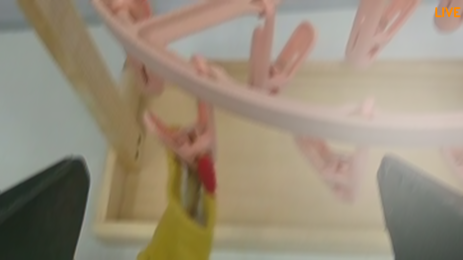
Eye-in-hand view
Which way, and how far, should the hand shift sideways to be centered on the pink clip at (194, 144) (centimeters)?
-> Left 1.6 centimetres
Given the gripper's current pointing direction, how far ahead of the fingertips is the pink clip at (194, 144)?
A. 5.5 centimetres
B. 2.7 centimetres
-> A
